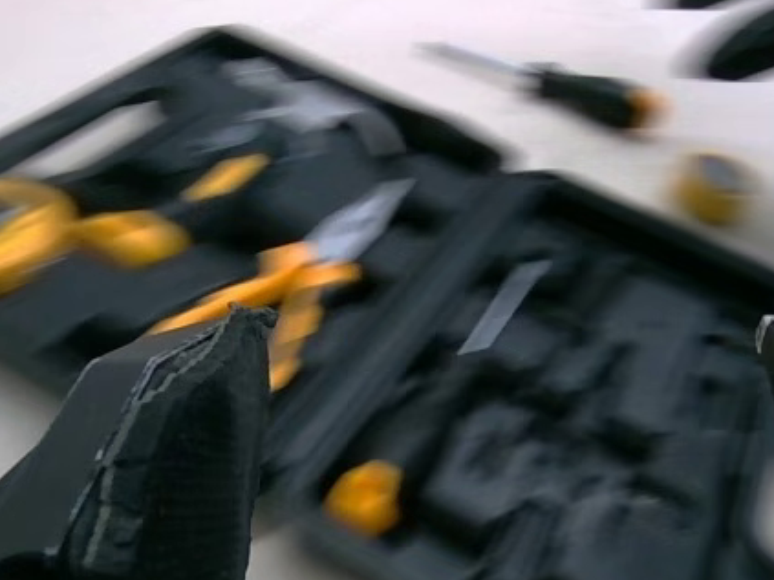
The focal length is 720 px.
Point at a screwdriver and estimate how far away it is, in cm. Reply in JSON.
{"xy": [617, 103], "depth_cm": 40.7}
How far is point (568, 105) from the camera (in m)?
0.42
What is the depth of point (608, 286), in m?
0.32
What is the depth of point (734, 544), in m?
0.26
